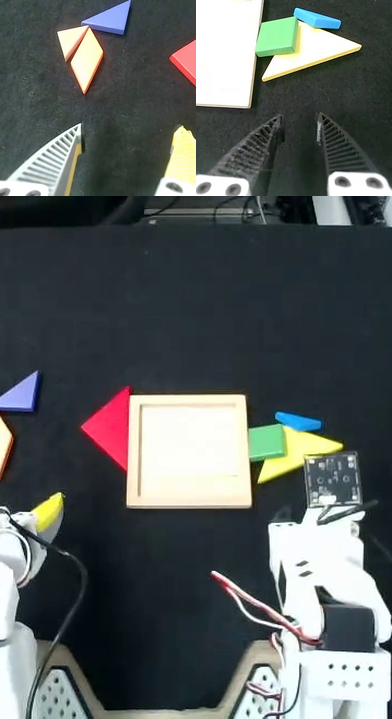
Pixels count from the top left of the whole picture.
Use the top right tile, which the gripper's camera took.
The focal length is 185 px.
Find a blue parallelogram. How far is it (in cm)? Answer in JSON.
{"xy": [317, 18], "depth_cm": 17.3}
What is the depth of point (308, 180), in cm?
14.8
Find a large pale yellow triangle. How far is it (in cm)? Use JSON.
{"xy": [316, 51], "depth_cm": 17.5}
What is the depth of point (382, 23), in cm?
19.0
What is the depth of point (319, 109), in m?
0.165
